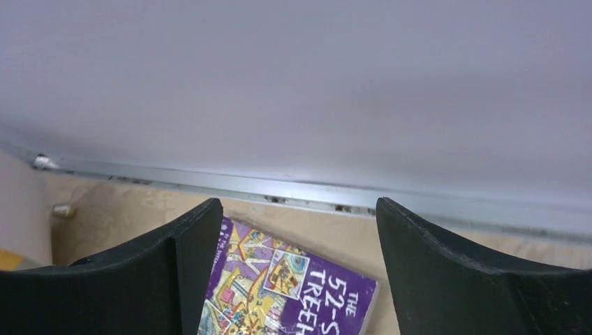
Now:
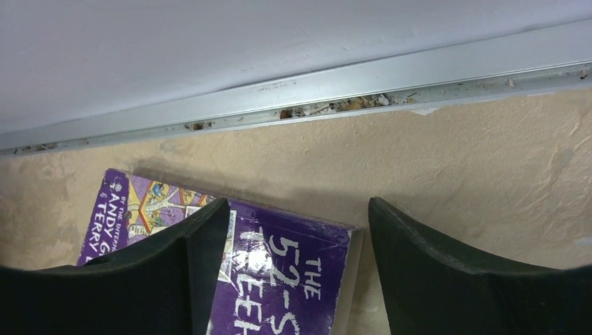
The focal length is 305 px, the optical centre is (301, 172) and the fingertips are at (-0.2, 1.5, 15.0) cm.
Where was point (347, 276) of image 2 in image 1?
[371, 306]
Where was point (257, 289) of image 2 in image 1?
[315, 306]
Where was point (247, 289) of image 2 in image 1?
[309, 305]
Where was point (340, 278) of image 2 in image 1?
[368, 306]
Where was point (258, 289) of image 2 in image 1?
[316, 306]
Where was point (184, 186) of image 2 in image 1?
[274, 237]
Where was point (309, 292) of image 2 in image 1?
[348, 312]
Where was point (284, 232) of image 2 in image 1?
[338, 275]
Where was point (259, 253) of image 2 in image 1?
[320, 285]
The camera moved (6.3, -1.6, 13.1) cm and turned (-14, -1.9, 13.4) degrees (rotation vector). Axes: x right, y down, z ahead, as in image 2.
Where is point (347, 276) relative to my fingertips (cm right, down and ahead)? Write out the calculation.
Same point in image 1: (371, 306)
Lens distortion: small
Without the rotation = (371, 306) rotated by (14, 1.9, -13.4) degrees = (396, 206)
Disparity in y = 206 − 276 = -70 px
Pixels from centre = 206 − 172 = 34 px
Depth = (focal length × move down − pixels from centre × move ahead) / disparity = (305 × (-1.6) − 34 × 13.1) / (-70) = (-488 − 445.4) / (-70) = -933.4 / (-70) = 13.3 cm
Right of the camera = (x − centre x) × depth / focal length = (347 − 301) × 13.3 / 305 = 2.0 cm
Down from the camera = (y − centre y) × depth / focal length = (276 − 172) × 13.3 / 305 = 4.5 cm
From the fingertips = (right, down, depth) − fingertips = (2.0, 4.5, 13.3) − (-0.2, 1.5, 15.0) = (2.2, 3.0, -1.7) cm
If I closed now, would that point be between the fingertips? maybe
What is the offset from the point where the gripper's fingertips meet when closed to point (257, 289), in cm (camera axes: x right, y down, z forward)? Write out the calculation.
Same point in image 1: (315, 306)
Lens distortion: small
Without the rotation = (315, 306) rotated by (14, 1.9, -13.4) degrees = (344, 218)
Disparity in x = 344 − 257 = 87 px
Pixels from centre = 344 − 301 = 43 px
Depth = (focal length × move right − pixels from centre × move ahead) / disparity = (305 × 6.3 − 43 × 13.1) / 87 = (1921.5 − 563.3) / 87 = 1358.2 / 87 = 15.6 cm
Right of the camera = (x − centre x) × depth / focal length = (257 − 301) × 15.6 / 305 = -2.3 cm
Down from the camera = (y − centre y) × depth / focal length = (289 − 172) × 15.6 / 305 = 6.0 cm
From the fingertips = (right, down, depth) − fingertips = (-2.3, 6.0, 15.6) − (-0.2, 1.5, 15.0) = (-2.1, 4.5, 0.6) cm
If I closed now, would that point be between the fingertips? no
